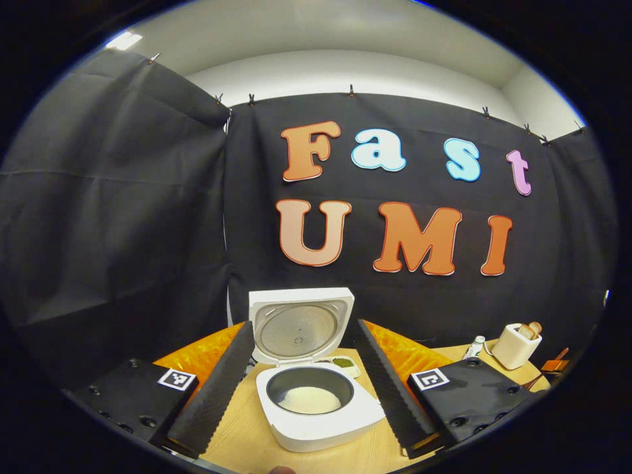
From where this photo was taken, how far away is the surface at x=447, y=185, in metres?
Around 0.754 meters.
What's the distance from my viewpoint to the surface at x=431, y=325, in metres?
Around 0.746 meters.
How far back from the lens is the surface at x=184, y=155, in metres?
Around 0.682 meters.
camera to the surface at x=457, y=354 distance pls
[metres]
Around 0.589 meters.
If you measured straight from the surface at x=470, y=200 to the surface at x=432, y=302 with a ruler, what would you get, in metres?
Around 0.523 meters.
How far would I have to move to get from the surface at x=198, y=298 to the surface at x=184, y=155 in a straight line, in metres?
Around 0.679 meters.
